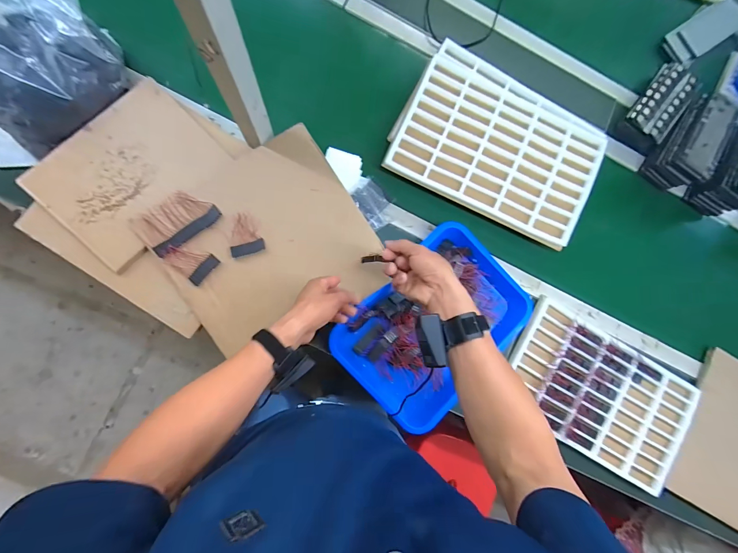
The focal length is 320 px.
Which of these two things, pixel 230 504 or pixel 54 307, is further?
pixel 54 307

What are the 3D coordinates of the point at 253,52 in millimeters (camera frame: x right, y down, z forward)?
(-203, -395, 566)

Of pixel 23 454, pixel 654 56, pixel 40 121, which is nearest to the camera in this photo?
pixel 40 121

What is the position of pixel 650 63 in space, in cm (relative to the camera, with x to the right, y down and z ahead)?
(68.9, -52.4, 78.8)

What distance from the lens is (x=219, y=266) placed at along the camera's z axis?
58.2 centimetres

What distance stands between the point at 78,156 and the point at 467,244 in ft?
2.400

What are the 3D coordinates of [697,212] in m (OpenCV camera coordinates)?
(0.793, -0.154, 0.776)

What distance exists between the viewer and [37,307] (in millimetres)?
1242

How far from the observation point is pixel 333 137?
686mm

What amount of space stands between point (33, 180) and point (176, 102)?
0.268m

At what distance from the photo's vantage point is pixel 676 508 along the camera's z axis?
704 millimetres

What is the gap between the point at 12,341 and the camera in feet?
3.927

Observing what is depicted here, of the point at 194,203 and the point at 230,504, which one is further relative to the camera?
the point at 194,203

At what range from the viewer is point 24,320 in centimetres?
122.2

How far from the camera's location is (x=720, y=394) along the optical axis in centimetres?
86.7

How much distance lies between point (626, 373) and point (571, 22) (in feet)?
2.784

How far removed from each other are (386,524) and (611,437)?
28.32 inches

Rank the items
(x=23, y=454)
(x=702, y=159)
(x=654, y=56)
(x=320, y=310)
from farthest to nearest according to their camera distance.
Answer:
(x=23, y=454), (x=654, y=56), (x=702, y=159), (x=320, y=310)

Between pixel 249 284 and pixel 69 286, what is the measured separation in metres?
1.191

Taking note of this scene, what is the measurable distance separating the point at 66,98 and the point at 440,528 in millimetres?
781

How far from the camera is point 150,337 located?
1287 mm

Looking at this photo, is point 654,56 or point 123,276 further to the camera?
point 654,56

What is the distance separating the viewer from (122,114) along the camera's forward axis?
22.81 inches
